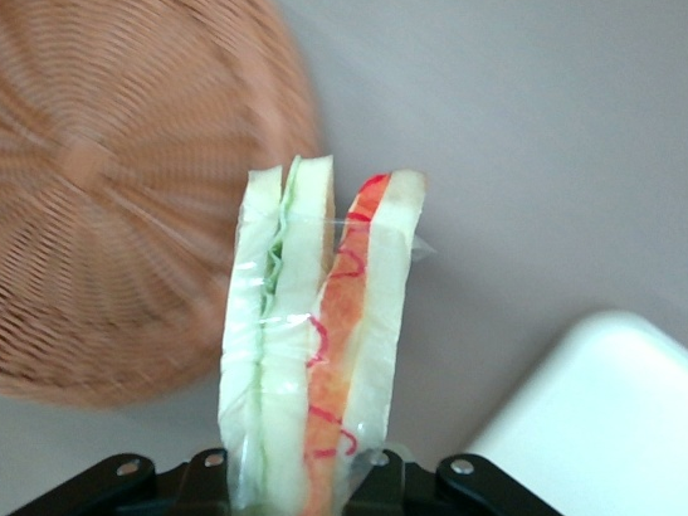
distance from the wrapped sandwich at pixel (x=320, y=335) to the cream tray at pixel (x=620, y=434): 31 centimeters
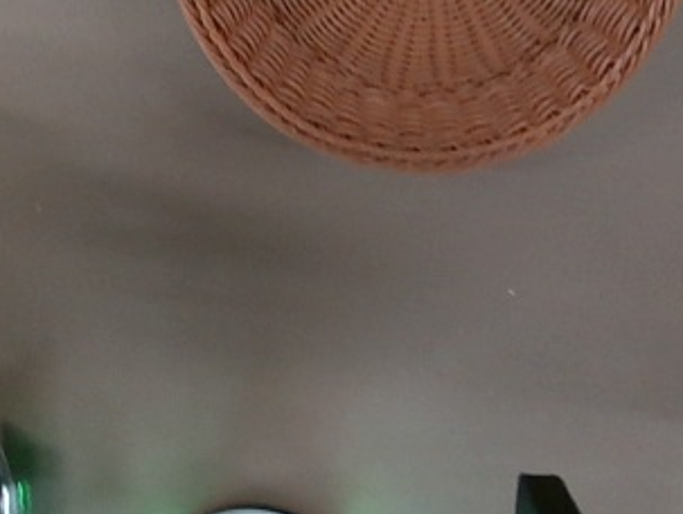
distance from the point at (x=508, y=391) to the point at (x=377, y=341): 11 centimeters
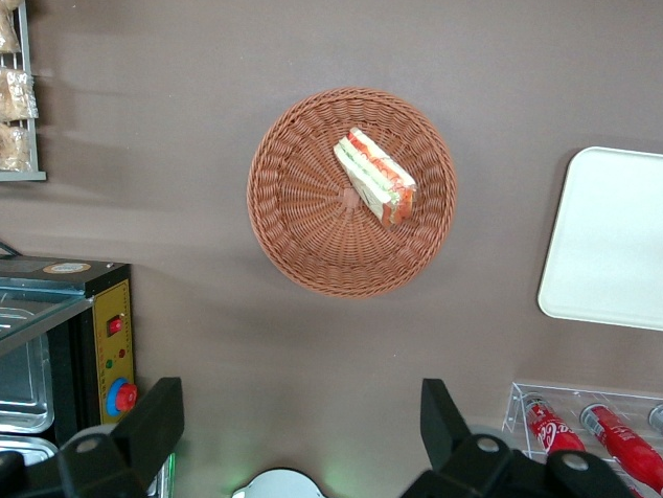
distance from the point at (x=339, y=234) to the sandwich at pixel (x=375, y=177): 14 centimeters
